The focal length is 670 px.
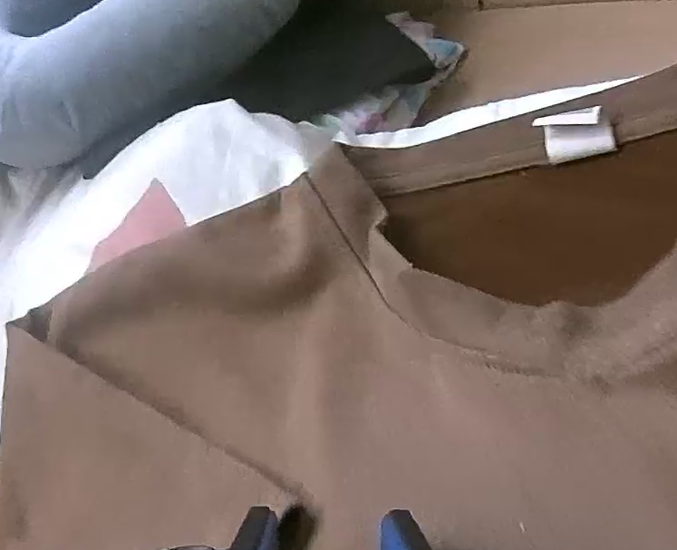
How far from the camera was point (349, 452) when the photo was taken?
0.199 m

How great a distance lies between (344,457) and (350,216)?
0.331ft

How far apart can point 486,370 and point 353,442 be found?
4.7 cm

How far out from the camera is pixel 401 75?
1.207 feet

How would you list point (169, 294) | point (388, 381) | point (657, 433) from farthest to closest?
1. point (169, 294)
2. point (388, 381)
3. point (657, 433)

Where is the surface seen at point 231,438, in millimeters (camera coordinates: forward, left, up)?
(230, 38, -57)

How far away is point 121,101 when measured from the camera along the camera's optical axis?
363mm

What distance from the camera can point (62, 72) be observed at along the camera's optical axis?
0.354m

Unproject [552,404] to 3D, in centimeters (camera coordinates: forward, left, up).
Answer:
(16.9, -5.6, -3.3)

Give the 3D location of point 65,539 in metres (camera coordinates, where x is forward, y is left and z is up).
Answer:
(0.240, 0.111, -0.104)

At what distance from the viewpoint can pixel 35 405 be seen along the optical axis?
0.287 meters

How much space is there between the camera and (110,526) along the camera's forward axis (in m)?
0.231

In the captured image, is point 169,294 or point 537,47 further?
point 537,47

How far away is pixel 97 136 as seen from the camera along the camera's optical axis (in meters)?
0.375

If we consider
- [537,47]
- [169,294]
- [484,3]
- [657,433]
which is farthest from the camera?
[484,3]

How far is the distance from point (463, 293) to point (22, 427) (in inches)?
8.47

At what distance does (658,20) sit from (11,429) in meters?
0.389

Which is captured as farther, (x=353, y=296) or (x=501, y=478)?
(x=353, y=296)

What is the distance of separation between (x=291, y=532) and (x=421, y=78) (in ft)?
0.874

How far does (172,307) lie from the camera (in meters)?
0.283

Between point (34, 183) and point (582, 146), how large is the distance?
38.1cm

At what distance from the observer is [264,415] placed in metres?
0.230

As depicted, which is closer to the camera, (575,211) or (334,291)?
(575,211)
